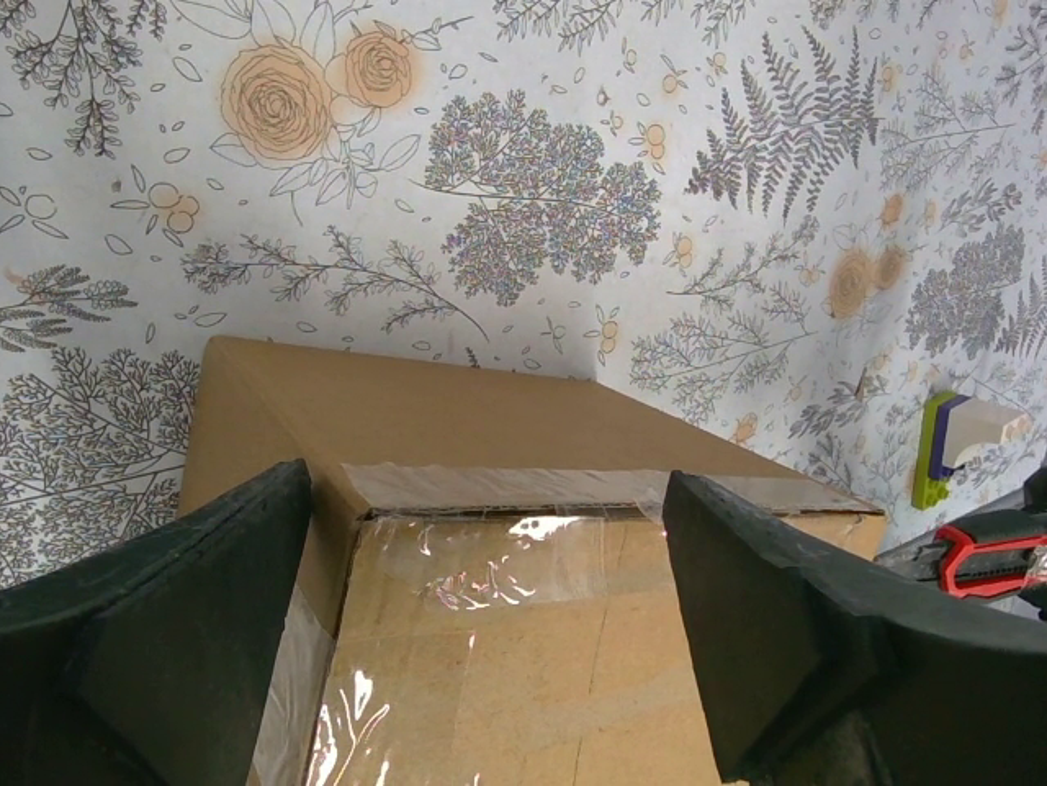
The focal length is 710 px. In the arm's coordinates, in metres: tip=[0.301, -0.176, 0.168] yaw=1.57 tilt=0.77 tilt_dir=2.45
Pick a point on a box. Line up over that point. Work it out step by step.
Box: at (455, 454)
Where the gripper would land: (426, 443)
Offset right in the picture ≈ 0.010 m
Offset up in the picture ≈ -0.006 m
Picture right, in the arm's axes = (cos(yaw), sin(yaw)) = (cos(1.57), sin(1.57)) = (0.001, 1.000)
Picture up, in the arm's axes = (-sin(yaw), cos(yaw)) = (-1.000, 0.001)
Move = offset right × picture right + offset up × picture up = 0.010 × (0.001, 1.000) + (-0.006) × (-1.000, 0.001) = (0.006, 0.010) m
New position = tip + move = (0.301, -0.176) + (0.006, 0.010) = (0.307, -0.166) m
Distance to move = √(0.006² + 0.010²) = 0.012 m
Lined up before the move (within 0.02 m)? 0.012 < 0.02, so yes
